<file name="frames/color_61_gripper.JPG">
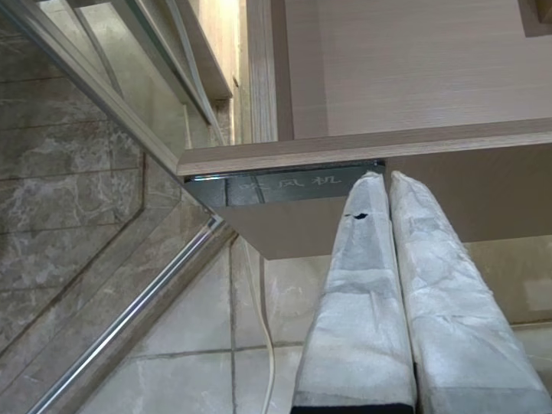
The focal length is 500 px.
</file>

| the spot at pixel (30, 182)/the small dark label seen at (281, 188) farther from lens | The spot at pixel (30, 182). |
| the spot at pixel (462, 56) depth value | 45 centimeters. |
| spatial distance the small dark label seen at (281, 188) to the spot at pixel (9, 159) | 59 centimeters. |
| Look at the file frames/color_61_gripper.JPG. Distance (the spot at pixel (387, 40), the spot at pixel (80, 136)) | 45 centimeters. |
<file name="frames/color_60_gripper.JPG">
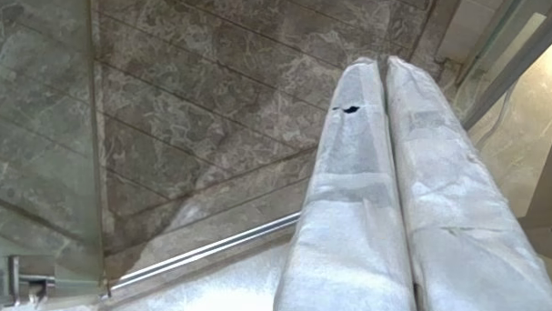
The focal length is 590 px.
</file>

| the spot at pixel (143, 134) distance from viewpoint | 94 centimeters. |
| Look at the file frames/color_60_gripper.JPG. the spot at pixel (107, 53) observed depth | 97 centimeters. |
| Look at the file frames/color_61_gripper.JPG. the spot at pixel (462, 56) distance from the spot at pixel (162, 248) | 42 centimeters. |
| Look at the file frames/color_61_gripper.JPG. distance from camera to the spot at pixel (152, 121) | 47 centimeters. |
